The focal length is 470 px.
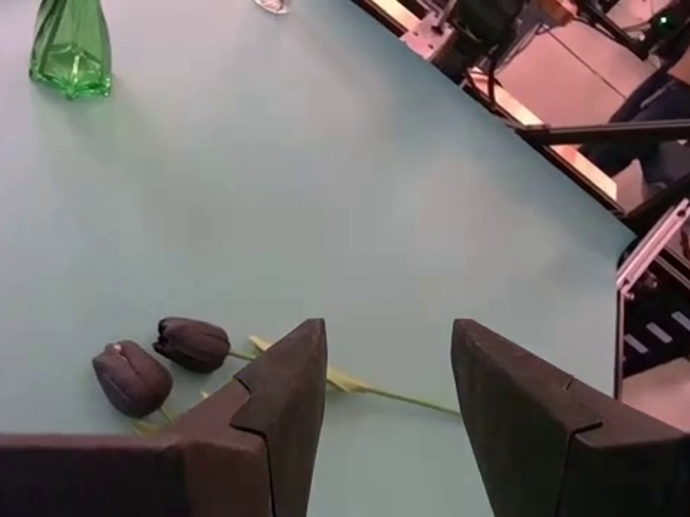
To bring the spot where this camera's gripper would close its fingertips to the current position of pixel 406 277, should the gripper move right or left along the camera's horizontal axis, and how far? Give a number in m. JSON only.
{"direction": "right", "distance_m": 0.047}

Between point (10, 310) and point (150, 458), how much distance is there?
309 millimetres

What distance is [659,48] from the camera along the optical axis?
153.9 centimetres

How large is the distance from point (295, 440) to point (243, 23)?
0.578 metres

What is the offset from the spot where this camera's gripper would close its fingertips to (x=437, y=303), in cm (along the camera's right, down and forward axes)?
(7.8, 2.4, 33.8)

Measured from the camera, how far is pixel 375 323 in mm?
401

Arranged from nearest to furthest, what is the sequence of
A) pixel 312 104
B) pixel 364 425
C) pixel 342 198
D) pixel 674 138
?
1. pixel 364 425
2. pixel 342 198
3. pixel 312 104
4. pixel 674 138

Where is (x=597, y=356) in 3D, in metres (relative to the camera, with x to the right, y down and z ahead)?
(0.285, 0.111, 0.517)

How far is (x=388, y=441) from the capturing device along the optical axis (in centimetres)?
34.7

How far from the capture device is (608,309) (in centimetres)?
57.6

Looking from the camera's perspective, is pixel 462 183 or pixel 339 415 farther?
pixel 462 183

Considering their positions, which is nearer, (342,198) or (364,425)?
(364,425)

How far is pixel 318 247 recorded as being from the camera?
41.7cm

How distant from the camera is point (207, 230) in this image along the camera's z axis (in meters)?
0.375

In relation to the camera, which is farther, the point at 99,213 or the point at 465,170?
the point at 465,170

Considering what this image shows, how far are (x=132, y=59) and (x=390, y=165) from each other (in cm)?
27.8

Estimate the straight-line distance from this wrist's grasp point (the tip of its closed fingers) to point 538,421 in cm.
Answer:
4.6

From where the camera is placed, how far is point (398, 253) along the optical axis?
459 mm

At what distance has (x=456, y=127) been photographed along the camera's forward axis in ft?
2.096

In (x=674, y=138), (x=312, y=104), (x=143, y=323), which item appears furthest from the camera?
(x=674, y=138)

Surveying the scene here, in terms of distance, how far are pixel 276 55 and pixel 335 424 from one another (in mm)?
420

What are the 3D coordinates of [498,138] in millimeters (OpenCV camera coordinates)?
(223, -174, 673)

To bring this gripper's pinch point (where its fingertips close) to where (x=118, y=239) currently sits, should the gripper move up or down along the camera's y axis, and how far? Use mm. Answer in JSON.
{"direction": "up", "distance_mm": 34}

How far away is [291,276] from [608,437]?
340 mm

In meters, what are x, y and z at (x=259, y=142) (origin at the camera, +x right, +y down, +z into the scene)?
(-0.083, -0.112, 0.455)

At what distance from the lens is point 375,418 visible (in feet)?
1.155

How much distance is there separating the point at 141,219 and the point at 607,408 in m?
0.351
